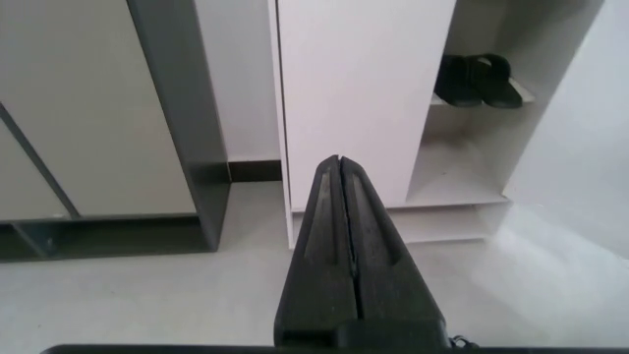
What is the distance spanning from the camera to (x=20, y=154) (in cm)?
55.6

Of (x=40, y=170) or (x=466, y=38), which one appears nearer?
(x=40, y=170)

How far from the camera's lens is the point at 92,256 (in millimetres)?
750

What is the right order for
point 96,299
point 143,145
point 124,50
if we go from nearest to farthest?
1. point 124,50
2. point 143,145
3. point 96,299

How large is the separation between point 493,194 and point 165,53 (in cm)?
70.2

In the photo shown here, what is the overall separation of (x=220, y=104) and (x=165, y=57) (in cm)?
30.1

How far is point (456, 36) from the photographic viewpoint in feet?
2.368

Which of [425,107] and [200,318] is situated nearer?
[425,107]

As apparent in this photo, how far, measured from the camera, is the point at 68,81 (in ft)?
1.559

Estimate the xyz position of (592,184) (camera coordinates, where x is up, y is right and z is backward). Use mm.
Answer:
(-6, 489, -559)

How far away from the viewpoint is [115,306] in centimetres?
67.6

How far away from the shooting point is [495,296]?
69.6 cm

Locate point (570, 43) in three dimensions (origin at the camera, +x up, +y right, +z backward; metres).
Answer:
(0.217, 0.411, -0.509)

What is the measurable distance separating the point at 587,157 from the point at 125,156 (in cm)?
79.3

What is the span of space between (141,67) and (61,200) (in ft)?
1.146

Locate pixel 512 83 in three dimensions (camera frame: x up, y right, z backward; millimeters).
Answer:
(195, 402, -643)

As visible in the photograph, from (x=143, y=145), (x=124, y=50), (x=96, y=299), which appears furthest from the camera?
(x=96, y=299)

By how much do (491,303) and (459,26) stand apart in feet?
1.982

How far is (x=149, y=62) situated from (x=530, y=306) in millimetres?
847

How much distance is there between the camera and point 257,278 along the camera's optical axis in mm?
724

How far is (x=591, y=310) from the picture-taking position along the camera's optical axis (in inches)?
26.60

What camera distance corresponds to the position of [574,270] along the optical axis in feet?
2.417

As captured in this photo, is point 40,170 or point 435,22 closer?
point 435,22
